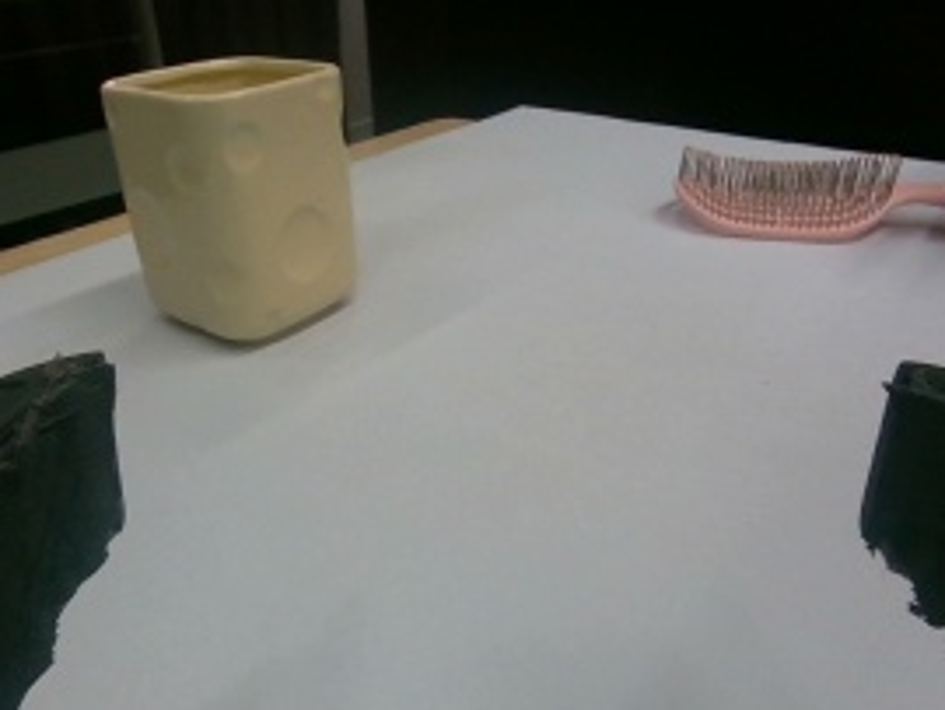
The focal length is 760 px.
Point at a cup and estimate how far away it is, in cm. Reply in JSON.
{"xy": [236, 190], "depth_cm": 30.0}
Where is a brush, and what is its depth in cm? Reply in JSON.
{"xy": [799, 197], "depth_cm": 42.9}
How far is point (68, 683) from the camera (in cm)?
19.2
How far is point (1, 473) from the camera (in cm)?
6.9
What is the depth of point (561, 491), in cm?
24.9
